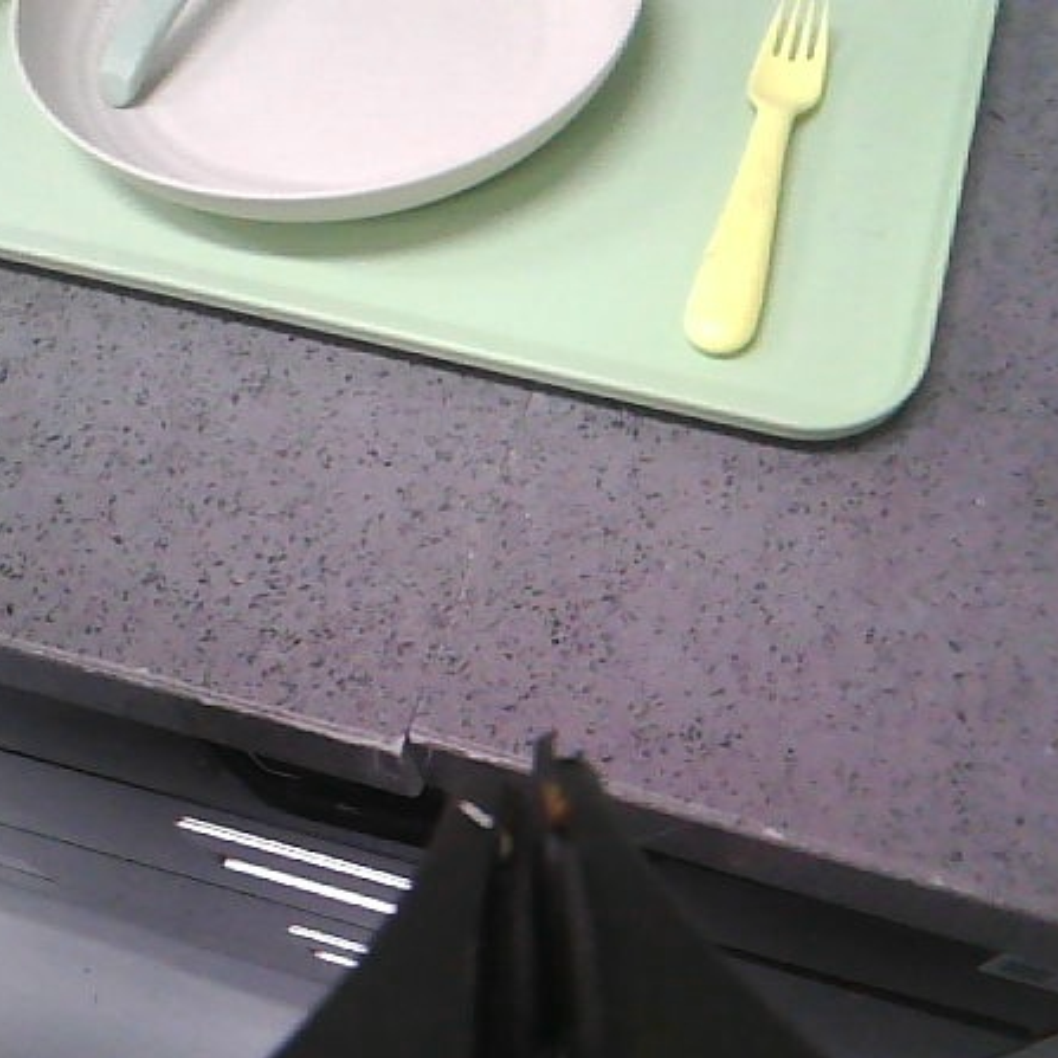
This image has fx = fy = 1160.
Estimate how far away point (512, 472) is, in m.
0.345
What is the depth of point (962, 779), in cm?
29.2
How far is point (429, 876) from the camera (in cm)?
9.1
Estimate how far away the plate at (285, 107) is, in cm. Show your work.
Real span ~ 17.7 cm
Edge pixels: (43, 111), (578, 111)
Span in the image = 578 - 43 = 535 px
Depth = focal length * real span / span in the image = 1160 * 17.7 / 535 = 38.4 cm
